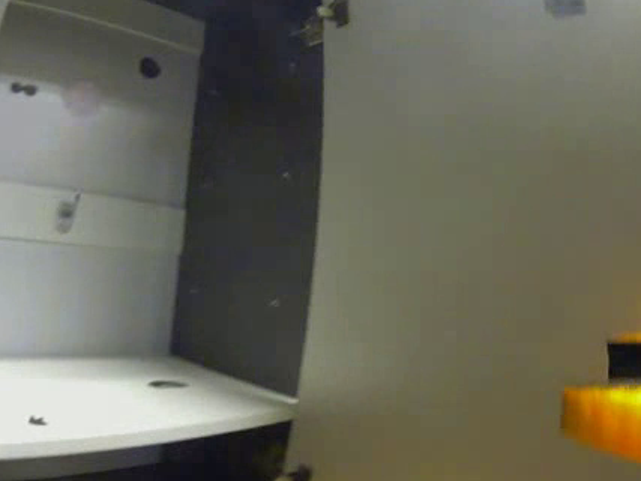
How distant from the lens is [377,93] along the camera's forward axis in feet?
1.57

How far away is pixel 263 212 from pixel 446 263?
0.857 ft

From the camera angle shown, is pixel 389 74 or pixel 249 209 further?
pixel 249 209

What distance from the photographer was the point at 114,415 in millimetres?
368

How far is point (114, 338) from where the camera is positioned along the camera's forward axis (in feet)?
2.00

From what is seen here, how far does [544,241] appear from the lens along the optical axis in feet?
1.17

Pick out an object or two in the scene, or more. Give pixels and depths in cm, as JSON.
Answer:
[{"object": "grey cabinet", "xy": [60, 191], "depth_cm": 54.8}]

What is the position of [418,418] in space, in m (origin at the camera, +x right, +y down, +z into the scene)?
(0.096, 0.173, 0.399)

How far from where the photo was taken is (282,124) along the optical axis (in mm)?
585

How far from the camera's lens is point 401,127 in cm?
45.6

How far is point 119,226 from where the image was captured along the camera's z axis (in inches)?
24.07

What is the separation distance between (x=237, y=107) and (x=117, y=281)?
0.33 m

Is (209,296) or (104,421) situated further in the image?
(209,296)

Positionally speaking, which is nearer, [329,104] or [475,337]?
[475,337]

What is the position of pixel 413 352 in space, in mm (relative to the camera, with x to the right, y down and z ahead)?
(87, 109, 416)

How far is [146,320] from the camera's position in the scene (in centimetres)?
64.7

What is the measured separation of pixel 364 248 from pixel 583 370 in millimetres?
243

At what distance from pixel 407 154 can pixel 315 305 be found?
197mm
